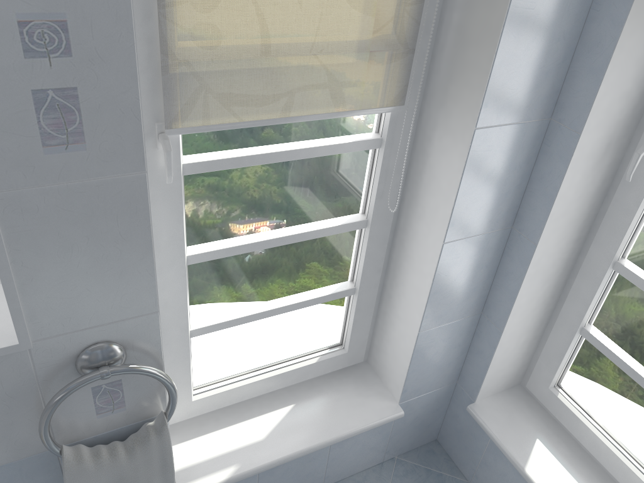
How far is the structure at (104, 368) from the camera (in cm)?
122.7
